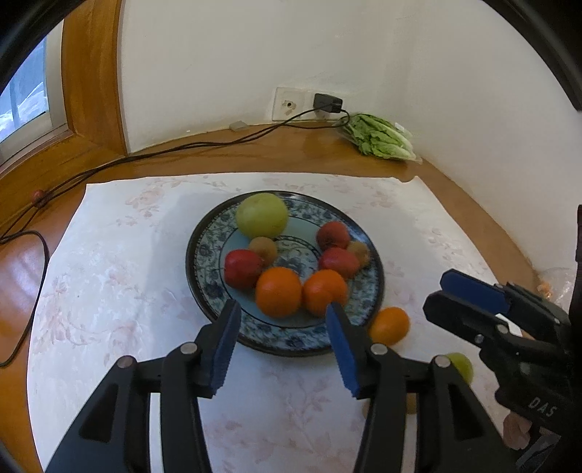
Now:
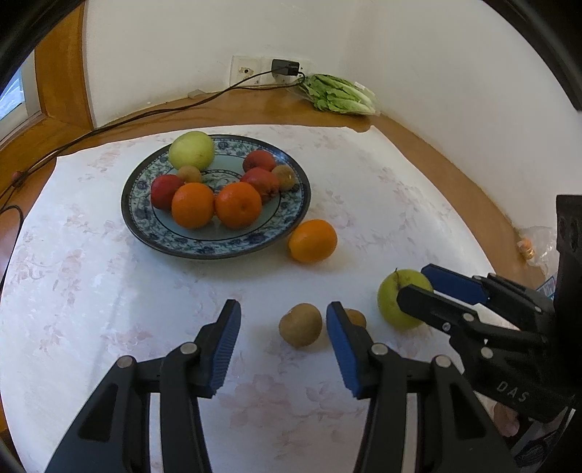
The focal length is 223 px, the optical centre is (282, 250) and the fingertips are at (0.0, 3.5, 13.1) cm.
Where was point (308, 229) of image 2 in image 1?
[389, 320]
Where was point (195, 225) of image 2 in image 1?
[281, 315]
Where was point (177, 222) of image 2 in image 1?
[261, 309]
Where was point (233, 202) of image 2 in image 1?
[325, 295]
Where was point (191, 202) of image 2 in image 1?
[283, 295]
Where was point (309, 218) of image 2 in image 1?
[385, 303]
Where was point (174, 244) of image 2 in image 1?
[259, 334]
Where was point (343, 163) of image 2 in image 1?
[398, 226]
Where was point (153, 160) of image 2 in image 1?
[213, 218]
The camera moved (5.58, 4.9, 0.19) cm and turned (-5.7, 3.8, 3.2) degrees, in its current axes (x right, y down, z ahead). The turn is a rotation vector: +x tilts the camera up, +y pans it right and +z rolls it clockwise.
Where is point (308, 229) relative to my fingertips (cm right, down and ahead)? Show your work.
In image 1: (389, 320)
Lens distortion: too large to triangulate
Estimated depth ≈ 16.0 cm
Right of the camera = (x − centre x) × depth ÷ focal length = (308 − 282) × 16.0 ÷ 223 = 1.9 cm
Down from the camera = (y − centre y) × depth ÷ focal length = (229 − 250) × 16.0 ÷ 223 = -1.5 cm
Offset = (right, down, depth) − fingertips = (1.9, -1.5, 16.0) − (0.0, 3.5, 13.1) = (1.9, -5.0, 2.9) cm
Between the fingers? no
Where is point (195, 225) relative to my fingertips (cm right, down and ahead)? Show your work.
In image 1: (281, 315)
Lens distortion: too large to triangulate
Estimated depth ≈ 15.5 cm
Right of the camera ≈ -6.5 cm
Down from the camera ≈ -1.8 cm
Offset = (right, down, depth) − fingertips = (-6.5, -1.8, 15.5) − (0.0, 3.5, 13.1) = (-6.5, -5.3, 2.4) cm
Between the fingers? no
